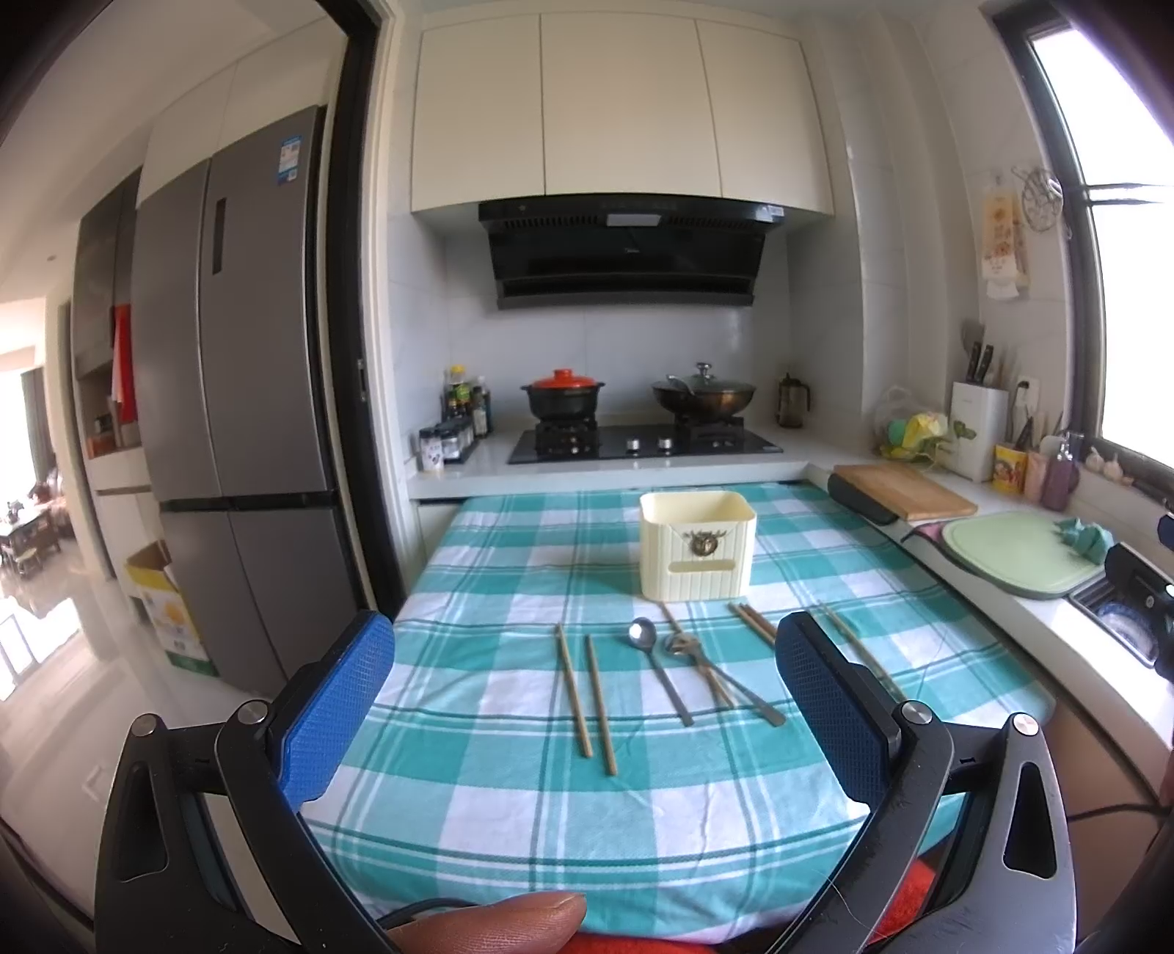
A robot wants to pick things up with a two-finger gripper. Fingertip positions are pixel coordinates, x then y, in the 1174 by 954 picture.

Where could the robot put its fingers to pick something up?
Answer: [[622, 636], [663, 636]]

